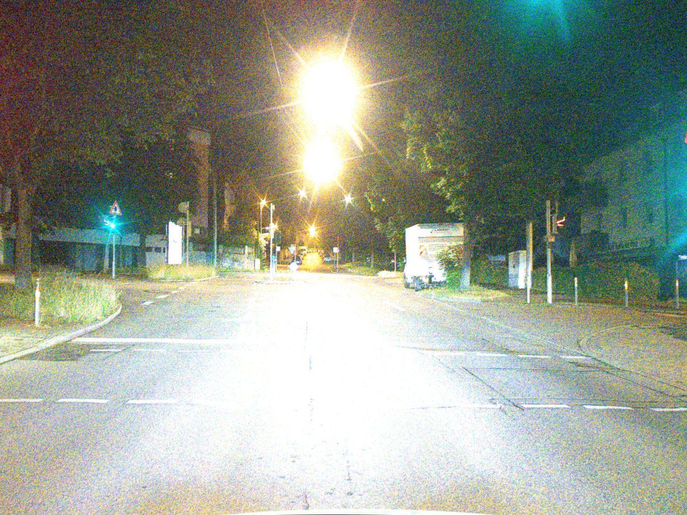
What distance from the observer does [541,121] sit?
25083 mm

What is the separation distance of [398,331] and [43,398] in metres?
8.78

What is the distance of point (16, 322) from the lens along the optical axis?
47.3ft

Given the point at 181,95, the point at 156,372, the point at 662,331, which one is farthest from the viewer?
the point at 181,95

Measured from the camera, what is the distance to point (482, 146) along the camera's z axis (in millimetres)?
29501

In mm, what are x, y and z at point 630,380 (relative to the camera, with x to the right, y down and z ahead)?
(3785, 1543, 9207)

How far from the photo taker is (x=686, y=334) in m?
13.6

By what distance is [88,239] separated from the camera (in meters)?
57.2

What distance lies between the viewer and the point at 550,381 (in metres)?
8.98

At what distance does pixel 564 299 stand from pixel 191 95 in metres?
14.7

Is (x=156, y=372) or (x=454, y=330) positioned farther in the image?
(x=454, y=330)

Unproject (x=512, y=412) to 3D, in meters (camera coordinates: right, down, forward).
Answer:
(1.72, 1.51, 7.11)

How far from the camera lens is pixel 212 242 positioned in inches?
2717

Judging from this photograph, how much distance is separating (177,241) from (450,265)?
107ft

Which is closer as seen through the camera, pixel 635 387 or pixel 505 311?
pixel 635 387

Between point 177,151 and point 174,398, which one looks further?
point 177,151

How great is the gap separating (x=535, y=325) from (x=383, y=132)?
90.0 ft

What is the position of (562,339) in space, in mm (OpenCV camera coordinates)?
(4272, 1528, 13615)

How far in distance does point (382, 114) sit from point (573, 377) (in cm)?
3505

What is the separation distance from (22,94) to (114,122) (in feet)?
15.9

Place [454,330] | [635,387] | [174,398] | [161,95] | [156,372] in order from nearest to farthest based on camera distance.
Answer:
[174,398] < [635,387] < [156,372] < [454,330] < [161,95]

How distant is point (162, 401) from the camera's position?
7291 millimetres

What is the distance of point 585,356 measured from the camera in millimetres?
11510
